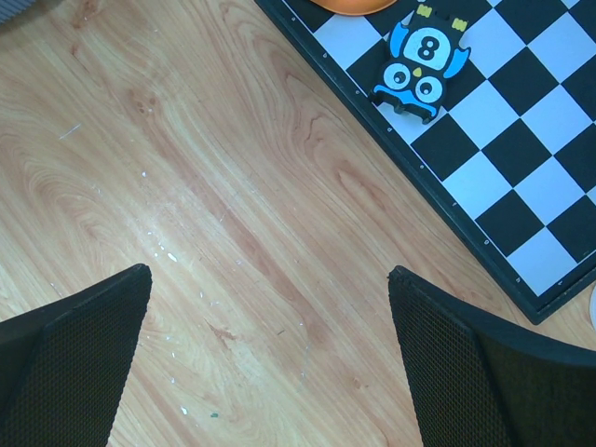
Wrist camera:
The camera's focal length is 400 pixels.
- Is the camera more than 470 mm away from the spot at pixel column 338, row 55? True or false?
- False.
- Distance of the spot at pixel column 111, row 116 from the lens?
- 317 mm.
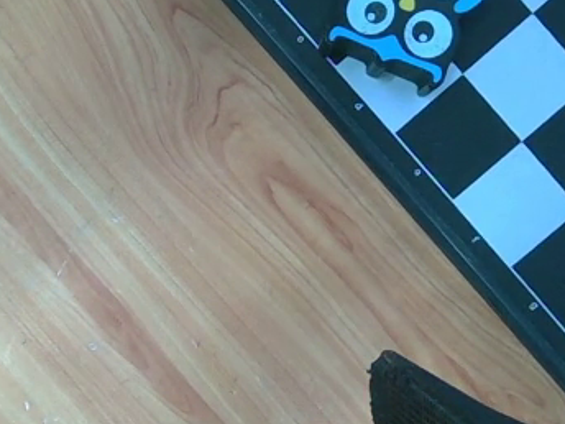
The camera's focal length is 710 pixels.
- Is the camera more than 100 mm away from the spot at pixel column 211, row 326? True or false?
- True.
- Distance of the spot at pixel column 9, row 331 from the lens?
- 299 mm.
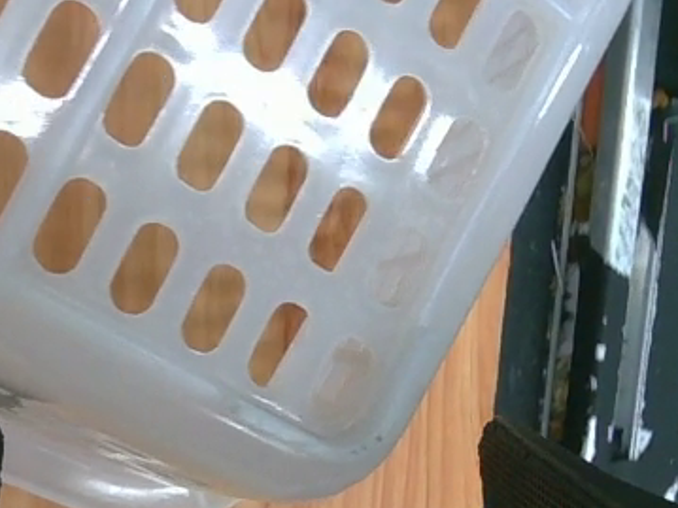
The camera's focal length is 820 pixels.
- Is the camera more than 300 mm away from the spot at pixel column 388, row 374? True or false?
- False.
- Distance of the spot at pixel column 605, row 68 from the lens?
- 260 mm.
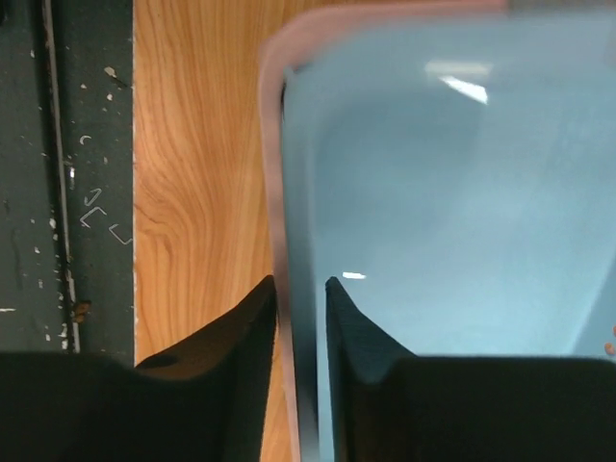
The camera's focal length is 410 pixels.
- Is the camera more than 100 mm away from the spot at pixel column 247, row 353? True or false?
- False.
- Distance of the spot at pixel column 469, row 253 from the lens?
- 233 mm.
